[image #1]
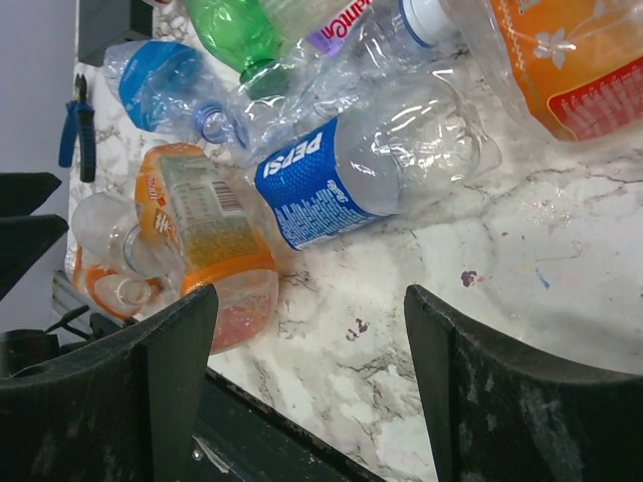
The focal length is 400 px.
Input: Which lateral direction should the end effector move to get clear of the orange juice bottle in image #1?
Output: right
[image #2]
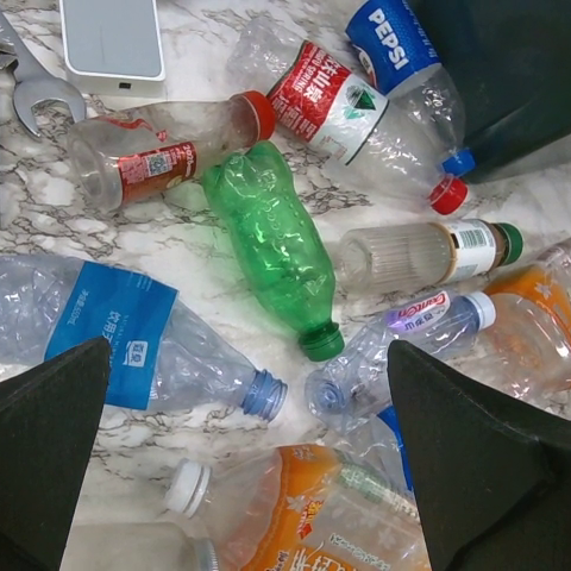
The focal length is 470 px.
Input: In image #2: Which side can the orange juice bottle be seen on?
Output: right
